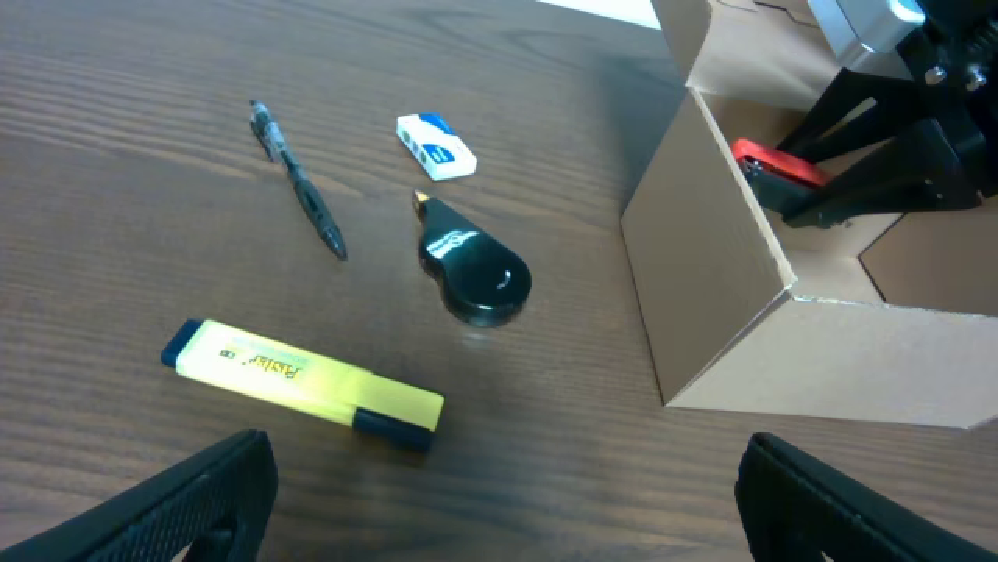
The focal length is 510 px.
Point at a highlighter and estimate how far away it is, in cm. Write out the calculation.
Pixel: (215, 353)
Edge pixels: (172, 340), (435, 424)
Size in pixels = √((435 - 172)² + (424 - 340)²) = 276 px
Real size ≈ 11.4 cm
Depth = focal length · real size / size in pixels = 510 · 11.4 / 276 = 21.1 cm
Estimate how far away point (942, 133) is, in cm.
20.0
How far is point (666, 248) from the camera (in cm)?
26.7
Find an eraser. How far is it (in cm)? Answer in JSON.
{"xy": [438, 149], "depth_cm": 31.7}
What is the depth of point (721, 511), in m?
0.227
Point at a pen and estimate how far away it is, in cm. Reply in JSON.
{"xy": [261, 122], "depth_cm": 30.9}
